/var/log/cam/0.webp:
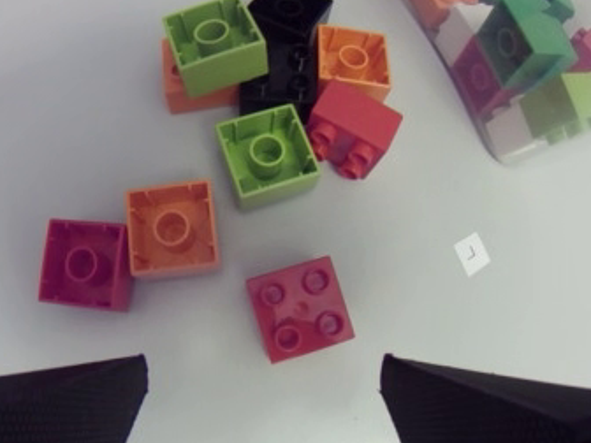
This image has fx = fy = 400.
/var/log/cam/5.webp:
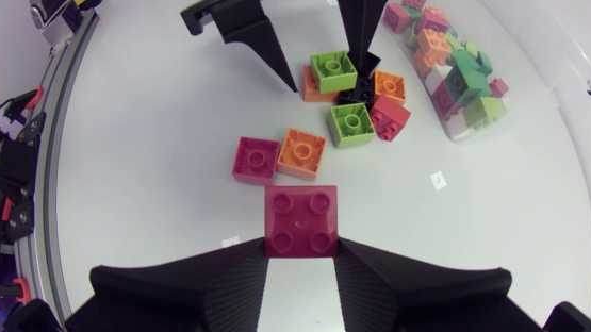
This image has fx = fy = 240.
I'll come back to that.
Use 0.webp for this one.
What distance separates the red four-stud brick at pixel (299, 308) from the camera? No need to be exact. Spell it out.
fourteen centimetres
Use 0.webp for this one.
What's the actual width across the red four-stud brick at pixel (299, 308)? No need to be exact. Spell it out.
three centimetres
